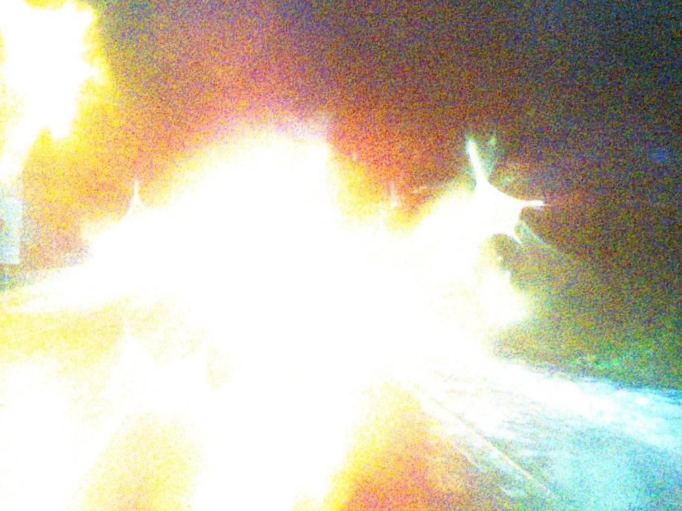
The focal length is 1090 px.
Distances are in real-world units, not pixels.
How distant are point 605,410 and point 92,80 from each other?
69.0 ft

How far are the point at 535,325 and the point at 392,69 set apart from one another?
29505mm

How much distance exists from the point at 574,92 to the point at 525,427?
663 inches

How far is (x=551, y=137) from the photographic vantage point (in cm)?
2597

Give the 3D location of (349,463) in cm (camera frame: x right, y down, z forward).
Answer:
(7, 156, 858)

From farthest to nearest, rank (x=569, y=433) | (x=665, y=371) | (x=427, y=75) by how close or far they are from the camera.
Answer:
(x=427, y=75) → (x=665, y=371) → (x=569, y=433)

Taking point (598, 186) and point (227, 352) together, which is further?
point (598, 186)

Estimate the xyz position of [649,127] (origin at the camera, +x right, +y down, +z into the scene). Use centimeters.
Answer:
(660, -263, 2388)

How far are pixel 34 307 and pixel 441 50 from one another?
85.7ft

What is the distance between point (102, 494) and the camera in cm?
710

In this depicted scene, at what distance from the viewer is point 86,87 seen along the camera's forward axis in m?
28.7

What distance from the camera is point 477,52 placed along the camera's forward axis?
4952cm

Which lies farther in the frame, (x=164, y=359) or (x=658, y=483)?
(x=164, y=359)

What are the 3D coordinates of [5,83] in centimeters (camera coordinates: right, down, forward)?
(-845, -412, 2696)

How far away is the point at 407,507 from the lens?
7059 mm

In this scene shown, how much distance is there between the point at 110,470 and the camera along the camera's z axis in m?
7.92

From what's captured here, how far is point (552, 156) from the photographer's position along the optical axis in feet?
84.9

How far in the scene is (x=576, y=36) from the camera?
86.1 feet

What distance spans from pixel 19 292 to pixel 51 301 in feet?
10.6

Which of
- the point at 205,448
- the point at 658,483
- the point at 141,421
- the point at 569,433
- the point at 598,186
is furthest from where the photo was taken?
the point at 598,186

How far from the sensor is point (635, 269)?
23.5 meters

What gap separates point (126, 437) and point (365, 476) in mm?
2602

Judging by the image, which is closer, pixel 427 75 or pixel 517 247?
pixel 517 247
